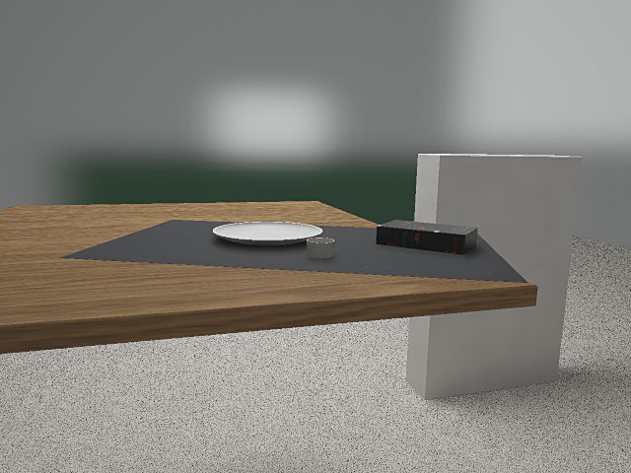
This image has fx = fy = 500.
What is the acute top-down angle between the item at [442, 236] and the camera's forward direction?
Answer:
60 degrees
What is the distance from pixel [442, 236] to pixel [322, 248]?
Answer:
8.5 inches
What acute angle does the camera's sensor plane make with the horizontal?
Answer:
80 degrees
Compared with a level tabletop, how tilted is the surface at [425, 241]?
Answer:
90 degrees
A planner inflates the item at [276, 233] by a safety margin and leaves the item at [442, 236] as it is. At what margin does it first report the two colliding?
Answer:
3.9 inches
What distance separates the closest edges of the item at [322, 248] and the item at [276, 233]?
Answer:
1.6 inches
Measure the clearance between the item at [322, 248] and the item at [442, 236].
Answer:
4.9 inches
